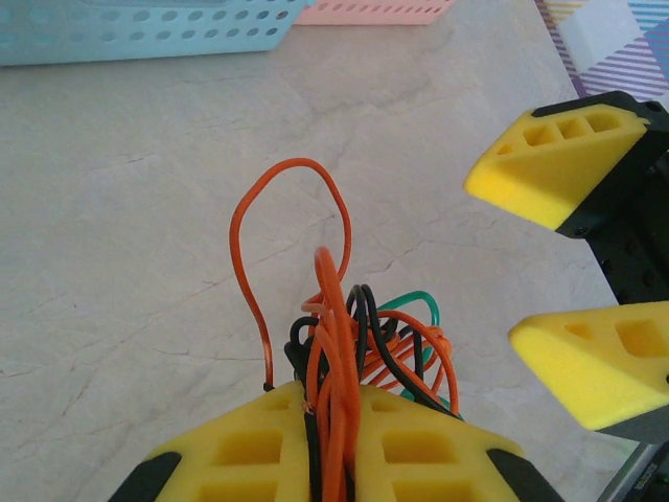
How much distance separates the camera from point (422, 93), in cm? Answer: It's roughly 37.7 cm from the lens.
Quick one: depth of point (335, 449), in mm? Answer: 65 mm, roughly.
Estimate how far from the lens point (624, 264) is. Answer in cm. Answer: Approximately 17.4 cm.
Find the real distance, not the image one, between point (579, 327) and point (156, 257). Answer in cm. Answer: I'd say 18.9 cm.
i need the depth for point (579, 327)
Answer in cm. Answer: Somewhere near 11.5 cm.
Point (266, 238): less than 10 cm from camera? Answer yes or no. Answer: no
